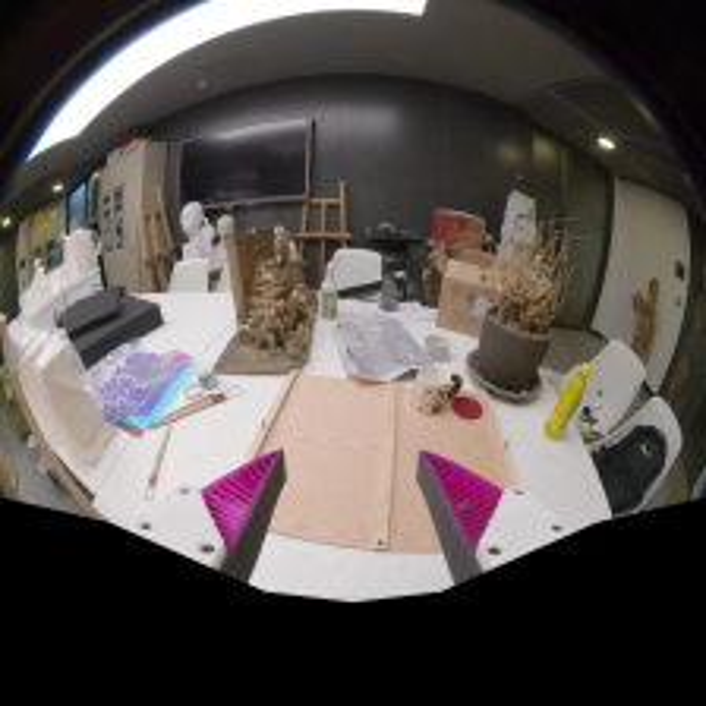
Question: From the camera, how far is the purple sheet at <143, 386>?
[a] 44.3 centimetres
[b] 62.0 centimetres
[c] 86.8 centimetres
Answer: b

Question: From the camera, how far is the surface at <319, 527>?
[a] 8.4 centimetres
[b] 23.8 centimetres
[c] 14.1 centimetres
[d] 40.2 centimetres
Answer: d

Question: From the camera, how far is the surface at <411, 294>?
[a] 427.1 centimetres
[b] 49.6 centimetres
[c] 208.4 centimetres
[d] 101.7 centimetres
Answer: c

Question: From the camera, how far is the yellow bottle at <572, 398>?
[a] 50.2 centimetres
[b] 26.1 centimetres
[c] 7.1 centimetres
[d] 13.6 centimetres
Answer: a

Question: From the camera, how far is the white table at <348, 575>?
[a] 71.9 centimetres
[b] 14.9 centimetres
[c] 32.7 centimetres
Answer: c

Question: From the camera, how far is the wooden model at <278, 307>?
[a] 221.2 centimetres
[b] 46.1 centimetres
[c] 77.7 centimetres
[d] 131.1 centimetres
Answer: c

